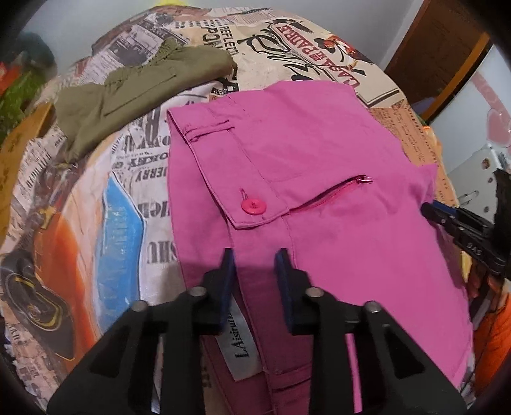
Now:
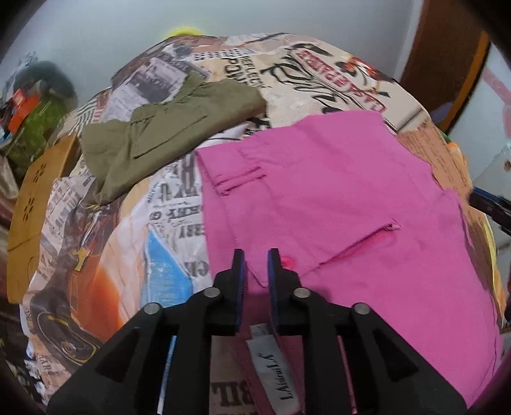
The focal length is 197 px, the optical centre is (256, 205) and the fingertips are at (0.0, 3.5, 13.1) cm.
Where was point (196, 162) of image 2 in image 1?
[161, 116]
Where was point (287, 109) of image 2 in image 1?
[256, 74]
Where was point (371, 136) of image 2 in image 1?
[339, 105]
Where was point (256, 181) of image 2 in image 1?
[225, 131]
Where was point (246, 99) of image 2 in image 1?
[216, 60]
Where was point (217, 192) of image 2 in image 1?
[184, 139]
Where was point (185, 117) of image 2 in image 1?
[156, 77]
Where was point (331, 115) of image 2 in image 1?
[300, 81]
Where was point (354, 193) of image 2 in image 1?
[323, 148]
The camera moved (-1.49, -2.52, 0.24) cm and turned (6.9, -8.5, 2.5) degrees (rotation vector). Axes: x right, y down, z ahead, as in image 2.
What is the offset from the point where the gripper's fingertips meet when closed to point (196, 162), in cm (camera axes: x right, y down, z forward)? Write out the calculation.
In image 1: (161, 116)
Lens distortion: too large to triangulate
Depth ~ 21.1 cm
Right of the camera ~ -6.8 cm
Down from the camera ~ -4.8 cm
From the fingertips = (right, down, depth) - fingertips = (-6.8, -4.8, 21.1) - (0.0, 3.5, 13.1) = (-6.8, -8.3, 8.0) cm
Would the fingertips close on that exact spot? no
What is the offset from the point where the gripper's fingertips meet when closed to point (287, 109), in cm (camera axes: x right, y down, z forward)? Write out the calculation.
In image 1: (256, 74)
Lens distortion: too large to triangulate
Depth ~ 26.8 cm
Right of the camera ~ 4.6 cm
Down from the camera ~ -14.4 cm
From the fingertips = (right, down, depth) - fingertips = (4.6, -14.4, 26.8) - (0.0, 3.5, 13.1) = (4.6, -17.9, 13.7) cm
Would the fingertips close on that exact spot? no
